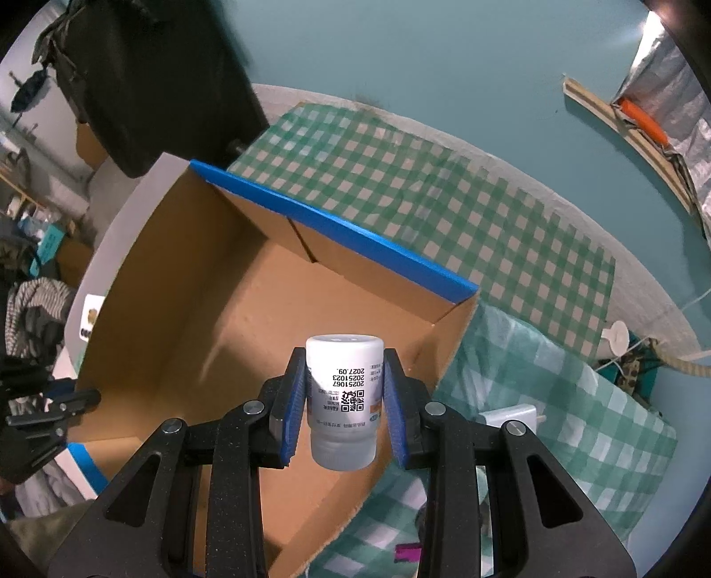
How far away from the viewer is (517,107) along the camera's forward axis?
1.346ft

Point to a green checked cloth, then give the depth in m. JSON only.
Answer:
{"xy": [445, 191], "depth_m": 0.609}

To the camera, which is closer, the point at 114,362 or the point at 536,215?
the point at 114,362

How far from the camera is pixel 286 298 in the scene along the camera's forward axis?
249 mm

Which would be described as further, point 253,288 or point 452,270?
point 452,270

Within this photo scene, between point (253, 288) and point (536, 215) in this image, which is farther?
point (536, 215)

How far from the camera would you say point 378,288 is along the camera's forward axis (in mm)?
209

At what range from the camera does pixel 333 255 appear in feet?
0.65

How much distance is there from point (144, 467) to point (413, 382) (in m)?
0.09

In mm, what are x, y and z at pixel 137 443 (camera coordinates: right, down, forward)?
(-246, 185, 215)

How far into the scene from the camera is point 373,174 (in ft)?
2.24

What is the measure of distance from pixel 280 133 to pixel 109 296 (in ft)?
2.55

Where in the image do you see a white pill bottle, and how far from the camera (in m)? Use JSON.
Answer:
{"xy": [345, 391], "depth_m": 0.095}

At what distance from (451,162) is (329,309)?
595 mm

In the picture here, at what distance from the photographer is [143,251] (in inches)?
6.85

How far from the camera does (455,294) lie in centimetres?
13.4

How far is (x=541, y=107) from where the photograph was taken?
365 mm

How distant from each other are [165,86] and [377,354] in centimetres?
98.0

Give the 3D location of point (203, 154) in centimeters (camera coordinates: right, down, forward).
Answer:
(-54.7, -51.9, 87.2)

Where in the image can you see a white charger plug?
(511, 416)
